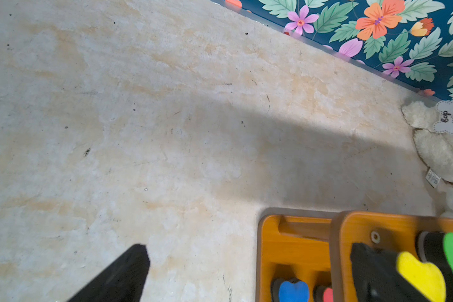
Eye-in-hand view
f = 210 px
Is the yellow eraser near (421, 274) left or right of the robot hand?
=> right
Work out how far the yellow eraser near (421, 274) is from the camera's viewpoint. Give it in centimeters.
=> 12.8cm
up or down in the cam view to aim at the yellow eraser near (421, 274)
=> down
